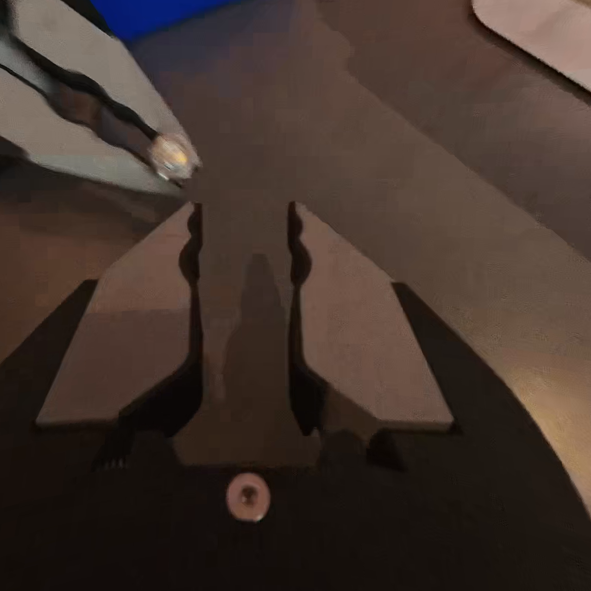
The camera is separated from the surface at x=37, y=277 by 0.228 meters.
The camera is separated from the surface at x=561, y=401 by 0.184 meters.
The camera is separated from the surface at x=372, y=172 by 0.221 meters.
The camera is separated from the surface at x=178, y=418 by 0.074 meters.
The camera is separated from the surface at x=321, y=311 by 0.089 meters.
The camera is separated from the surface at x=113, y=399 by 0.066 meters.
